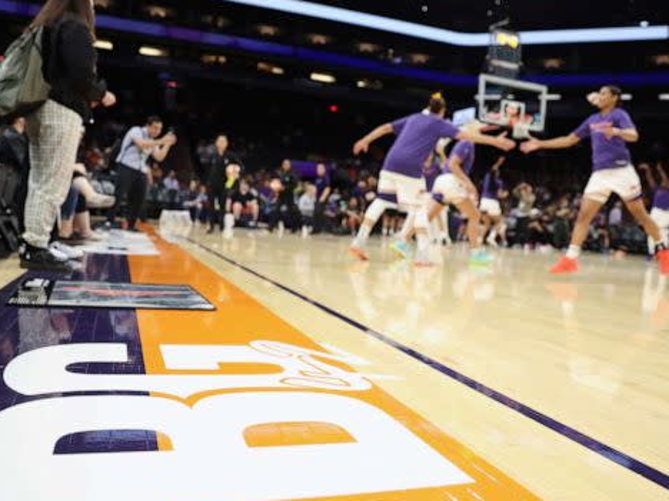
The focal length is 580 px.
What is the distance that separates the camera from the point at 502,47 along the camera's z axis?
20.9 meters

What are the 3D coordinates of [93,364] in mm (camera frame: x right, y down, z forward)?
(-573, 272, 1370)

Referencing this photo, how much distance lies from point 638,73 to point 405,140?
21.8 m

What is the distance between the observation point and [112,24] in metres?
19.9

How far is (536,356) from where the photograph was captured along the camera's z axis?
1885mm

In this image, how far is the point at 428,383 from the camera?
4.81ft

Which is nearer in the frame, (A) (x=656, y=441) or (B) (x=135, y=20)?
(A) (x=656, y=441)

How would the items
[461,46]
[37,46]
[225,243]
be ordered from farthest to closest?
[461,46] > [225,243] > [37,46]

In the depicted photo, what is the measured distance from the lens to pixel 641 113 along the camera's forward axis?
896 inches

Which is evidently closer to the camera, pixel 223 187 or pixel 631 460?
pixel 631 460

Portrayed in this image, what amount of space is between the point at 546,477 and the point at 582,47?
87.5 ft

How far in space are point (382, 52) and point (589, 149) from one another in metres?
9.69

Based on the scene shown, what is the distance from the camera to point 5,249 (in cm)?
408

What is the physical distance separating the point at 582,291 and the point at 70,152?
3433mm

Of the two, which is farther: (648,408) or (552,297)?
(552,297)

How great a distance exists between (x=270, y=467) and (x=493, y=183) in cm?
933

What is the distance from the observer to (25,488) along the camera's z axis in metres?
0.76

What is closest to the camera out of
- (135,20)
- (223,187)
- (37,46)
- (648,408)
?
(648,408)

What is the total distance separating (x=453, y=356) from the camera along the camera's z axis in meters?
1.79

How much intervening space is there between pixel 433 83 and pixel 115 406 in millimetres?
25691

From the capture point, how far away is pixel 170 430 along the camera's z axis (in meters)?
1.00

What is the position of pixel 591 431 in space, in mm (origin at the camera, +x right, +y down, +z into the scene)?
(510, 361, 1182)

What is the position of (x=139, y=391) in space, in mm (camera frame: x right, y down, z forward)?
(-402, 291, 1190)
